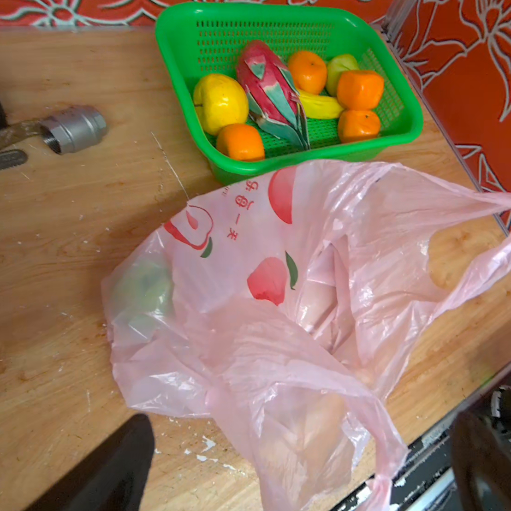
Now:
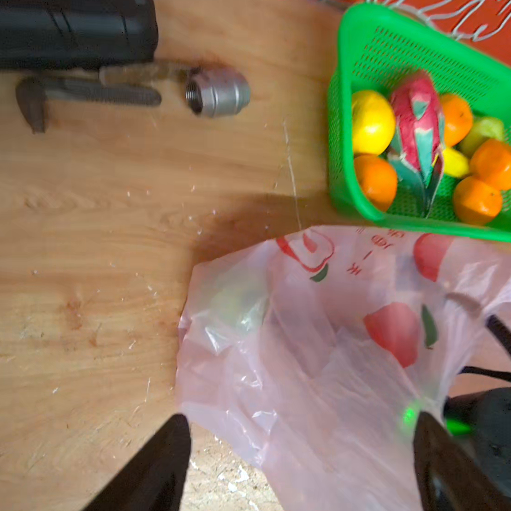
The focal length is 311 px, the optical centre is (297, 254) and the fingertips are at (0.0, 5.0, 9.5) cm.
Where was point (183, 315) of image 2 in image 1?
[105, 323]
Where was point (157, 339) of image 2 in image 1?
[85, 354]
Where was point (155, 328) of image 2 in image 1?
[80, 345]
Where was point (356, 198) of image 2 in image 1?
[224, 165]
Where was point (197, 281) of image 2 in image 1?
[107, 290]
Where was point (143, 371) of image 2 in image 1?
[79, 386]
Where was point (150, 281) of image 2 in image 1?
[62, 308]
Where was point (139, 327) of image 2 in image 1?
[63, 350]
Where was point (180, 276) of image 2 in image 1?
[91, 293]
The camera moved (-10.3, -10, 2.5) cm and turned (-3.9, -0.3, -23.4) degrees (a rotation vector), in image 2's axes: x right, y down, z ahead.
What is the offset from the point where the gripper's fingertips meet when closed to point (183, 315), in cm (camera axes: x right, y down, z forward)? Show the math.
Match in image 1: (105, 323)
Lens distortion: small
Corrected for the turn = (105, 323) rotated by (3.9, 0.3, 23.4) degrees = (101, 221)
Parallax in y = 221 - 315 = -94 px
Pixels from centre = 221 - 254 = -33 px
Depth = (focal length * move down - pixels from centre * move ahead) / parallax = (311 * (-10) - (-33) * 2.5) / (-94) = (-3110 - (-82.5)) / (-94) = -3027.5 / (-94) = 32.2 cm
Right of the camera ~ -11.8 cm
Down from the camera ~ 6.0 cm
Offset = (right, down, depth) - fingertips = (-11.8, 6.0, 32.2) - (0.0, 5.0, 9.5) = (-11.8, 1.0, 22.7) cm
Between the fingers? no
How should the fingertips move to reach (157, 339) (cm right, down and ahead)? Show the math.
Match in image 1: (85, 354)
Lens distortion: small
Corrected for the turn = (85, 354) rotated by (3.9, 0.3, 23.4) degrees = (72, 241)
Parallax in y = 241 - 339 = -98 px
Pixels from centre = 241 - 254 = -13 px
Depth = (focal length * move down - pixels from centre * move ahead) / parallax = (311 * (-10) - (-13) * 2.5) / (-98) = (-3110 - (-32.5)) / (-98) = -3077.5 / (-98) = 31.4 cm
Right of the camera ~ -14.2 cm
Down from the camera ~ 8.1 cm
Offset = (right, down, depth) - fingertips = (-14.2, 8.1, 31.4) - (0.0, 5.0, 9.5) = (-14.2, 3.1, 21.9) cm
Between the fingers? no
